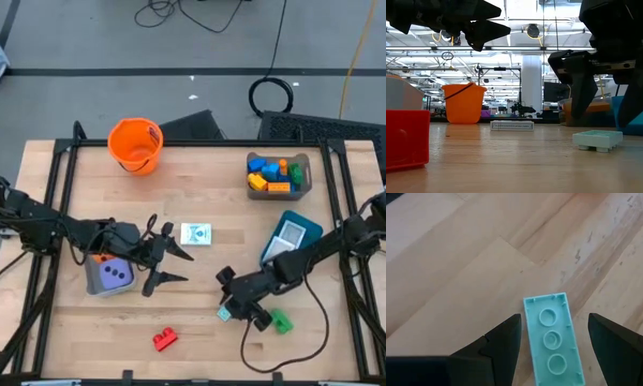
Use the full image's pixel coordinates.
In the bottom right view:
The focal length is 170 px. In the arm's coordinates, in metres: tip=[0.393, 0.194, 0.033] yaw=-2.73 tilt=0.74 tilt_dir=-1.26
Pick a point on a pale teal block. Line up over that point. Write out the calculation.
Pale teal block: pixel (552, 344)
Where the gripper would land: (551, 324)
Offset right in the picture ≈ 0.001 m
Offset up in the picture ≈ -0.013 m
Picture right, in the arm's axes = (cos(yaw), sin(yaw)) = (cos(-2.73), sin(-2.73)) = (-0.916, -0.400)
Picture up, in the arm's axes = (-sin(yaw), cos(yaw)) = (0.400, -0.916)
Move = offset right × picture right + offset up × picture up = 0.001 × (-0.916, -0.400) + (-0.013) × (0.400, -0.916) = (-0.006, 0.012) m
Target = tip + move = (0.393, 0.194) + (-0.006, 0.012) = (0.387, 0.206) m
Length of the move = √((-0.006)² + 0.012²) = 0.013 m
Lined up to begin with (within 0.02 m)? 0.013 < 0.02, so yes
